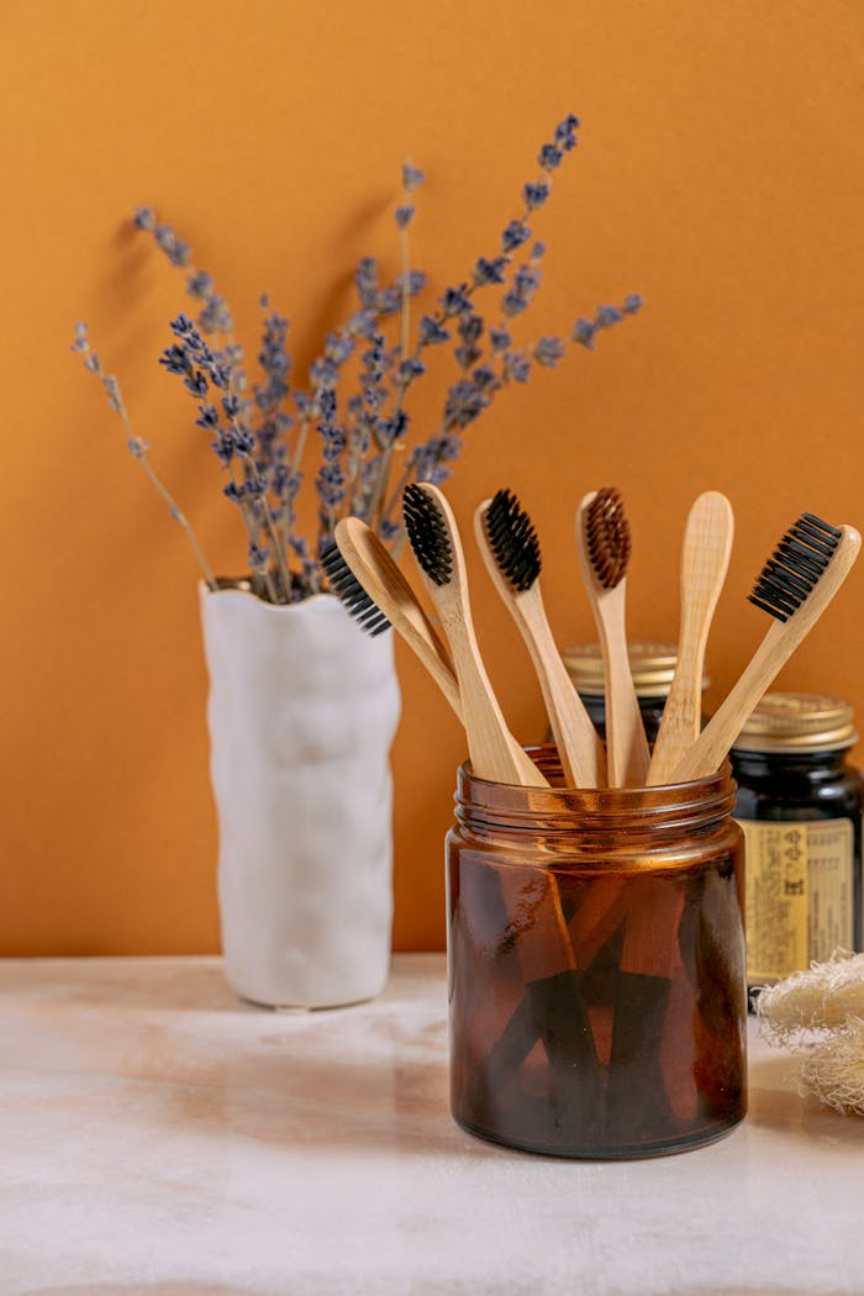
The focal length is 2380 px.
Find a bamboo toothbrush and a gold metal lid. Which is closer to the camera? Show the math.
Bamboo toothbrush: pixel (501, 768), depth: about 69.4 cm
Gold metal lid: pixel (639, 667), depth: about 79.3 cm
Compare the depths: 69.4 < 79.3
Closer to the camera: bamboo toothbrush
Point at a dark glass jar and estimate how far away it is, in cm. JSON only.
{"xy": [595, 963], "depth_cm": 67.6}
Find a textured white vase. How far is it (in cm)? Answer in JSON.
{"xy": [303, 796], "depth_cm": 80.2}
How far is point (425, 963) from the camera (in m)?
0.865
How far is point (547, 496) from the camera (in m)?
0.846
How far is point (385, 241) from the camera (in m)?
0.838
